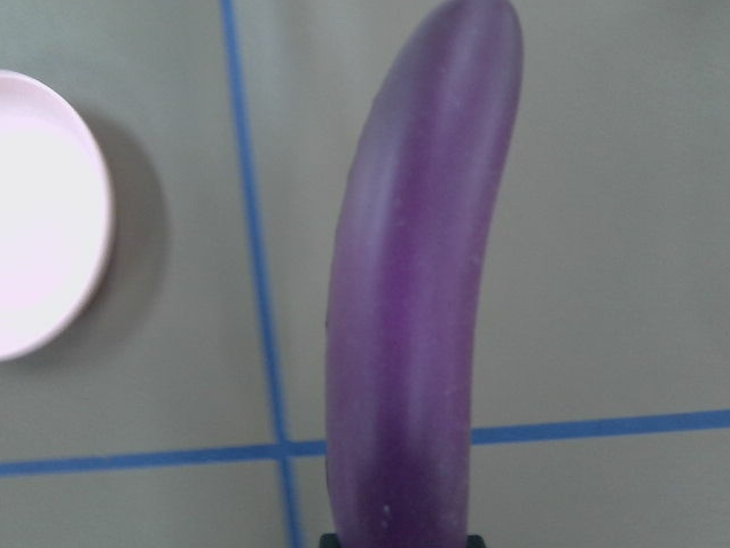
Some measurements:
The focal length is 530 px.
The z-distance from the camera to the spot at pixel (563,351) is 33.1 cm.
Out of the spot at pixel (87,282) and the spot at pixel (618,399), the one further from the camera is the spot at pixel (87,282).
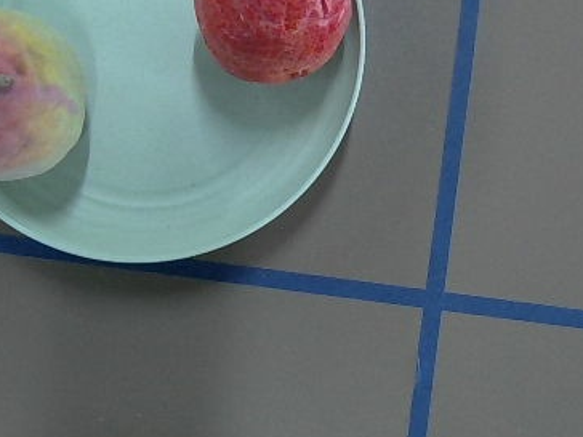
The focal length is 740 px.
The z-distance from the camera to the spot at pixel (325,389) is 39.2 cm.
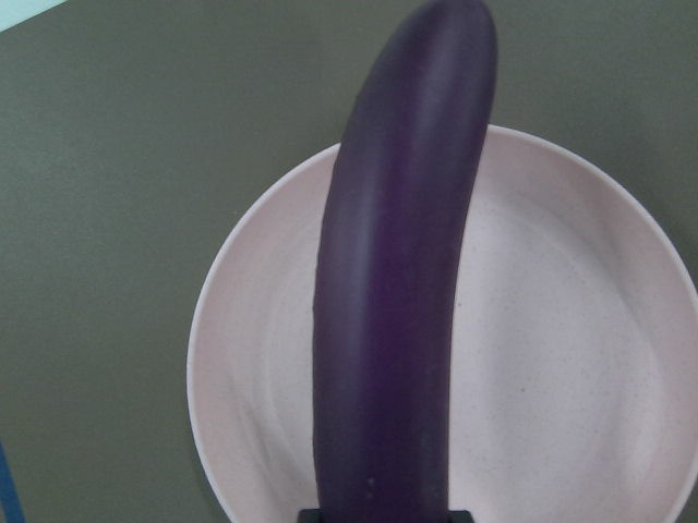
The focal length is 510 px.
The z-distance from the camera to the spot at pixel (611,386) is 21.7 cm.
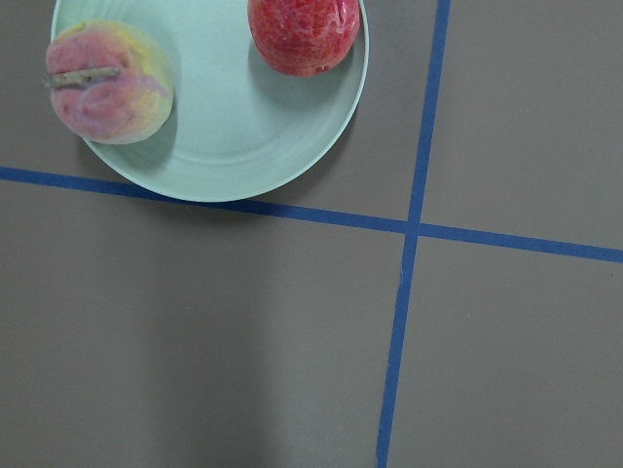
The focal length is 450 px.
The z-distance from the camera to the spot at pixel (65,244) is 35.3 cm.
